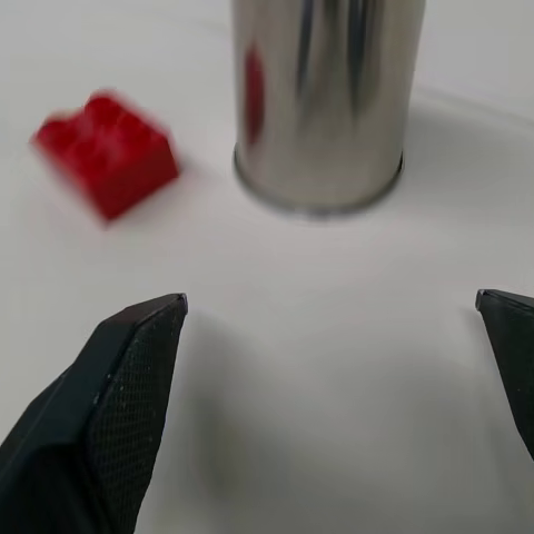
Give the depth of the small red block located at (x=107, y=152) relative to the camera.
roughly 14.4 cm
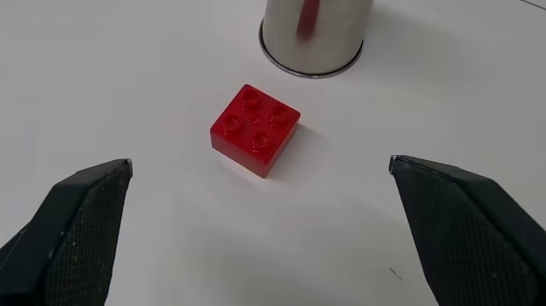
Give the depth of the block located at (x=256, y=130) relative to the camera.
roughly 18.3 cm
